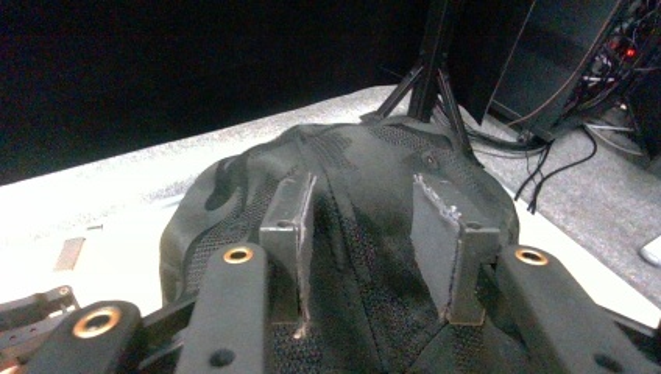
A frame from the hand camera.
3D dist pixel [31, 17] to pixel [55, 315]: 0.854 meters.
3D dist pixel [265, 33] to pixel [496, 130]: 1.141 meters.
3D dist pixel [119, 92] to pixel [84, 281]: 0.795 meters.
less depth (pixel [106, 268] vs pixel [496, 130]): Pixel [106, 268].
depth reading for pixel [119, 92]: 0.971 meters.
